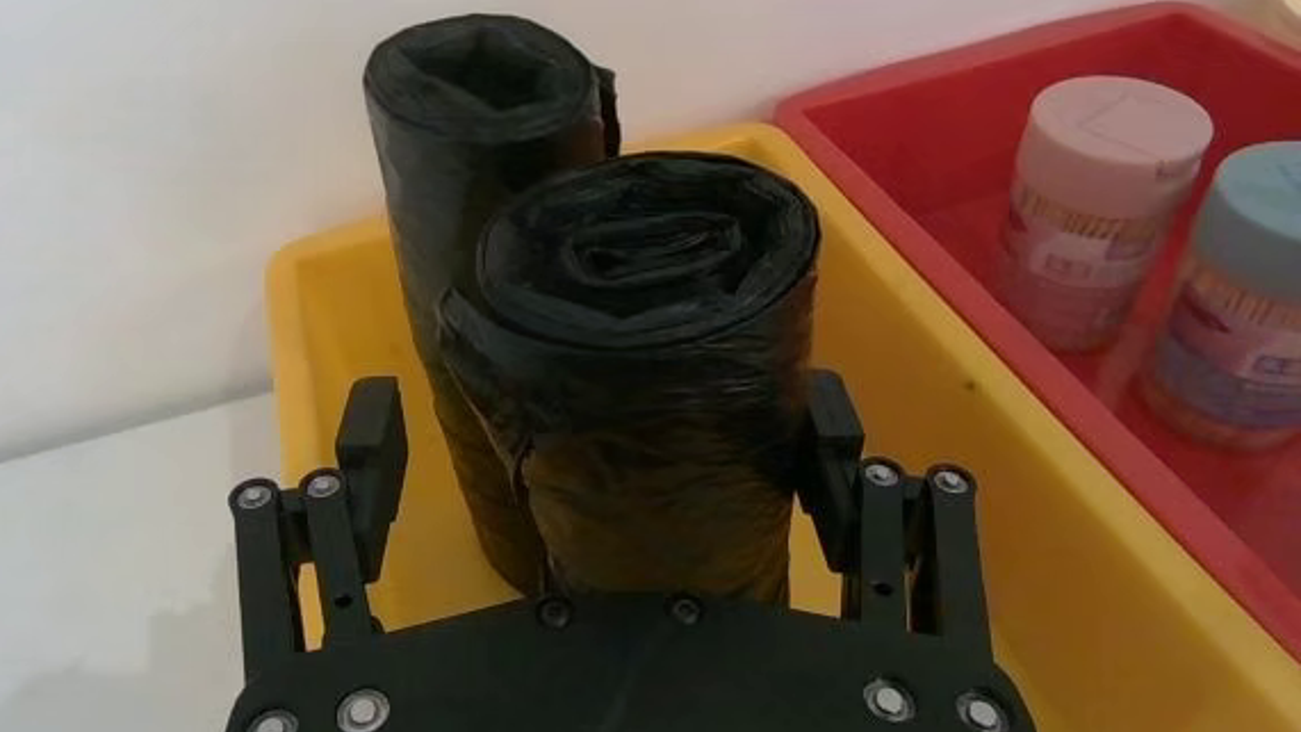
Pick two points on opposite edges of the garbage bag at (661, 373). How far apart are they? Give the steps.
Real size ≈ 5.8 cm
Endpoints: (447, 360), (804, 382)
Size in pixels = √((804 − 447)² + (382 − 360)²) = 358 px
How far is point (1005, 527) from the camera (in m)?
0.225
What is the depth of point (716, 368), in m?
0.133
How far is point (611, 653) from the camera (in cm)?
10.9
